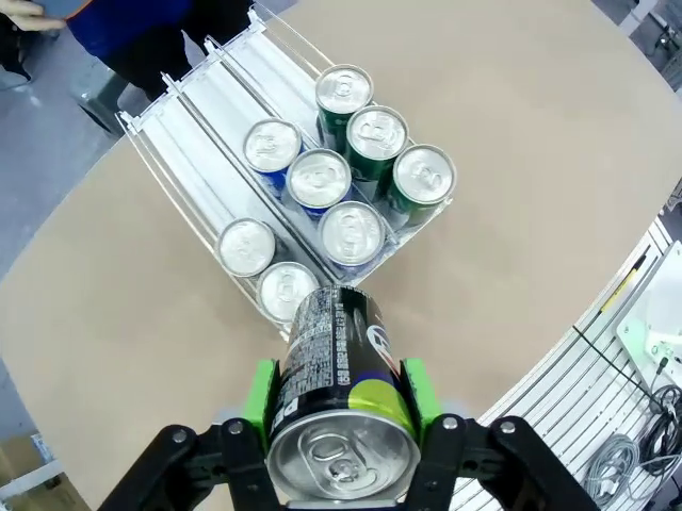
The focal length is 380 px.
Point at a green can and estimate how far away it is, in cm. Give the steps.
Pixel: (377, 133)
Edge pixels: (346, 135), (394, 161)
Apparent size = sqrt((394 - 346)**2 + (161 - 135)**2) = 55 px
Actual size ~ 4.5 cm
Distance = focal length * actual size / apparent size = 380 * 4.5 / 55 = 31.1 cm
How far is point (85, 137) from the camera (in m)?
1.43
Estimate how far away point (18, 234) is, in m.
1.38
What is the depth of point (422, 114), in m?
0.46
